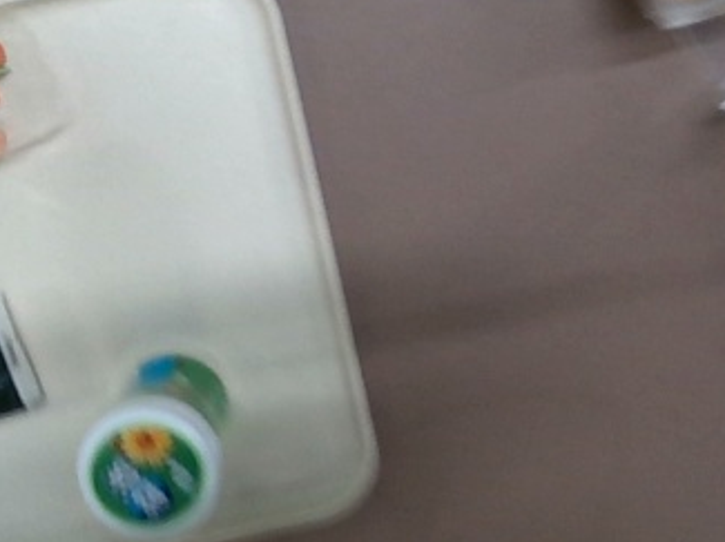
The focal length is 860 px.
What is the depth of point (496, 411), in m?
0.428
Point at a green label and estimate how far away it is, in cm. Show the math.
Location: (143, 473)
Edge pixels: (109, 439), (185, 515)
Span in the image = sqrt((185 - 109)^2 + (515 - 439)^2) = 107 px
True span: about 4.2 cm
Depth = focal length * true span / span in the image = 860 * 4.2 / 107 = 33.8 cm
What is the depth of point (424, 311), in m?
0.414
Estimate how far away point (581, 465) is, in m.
0.437
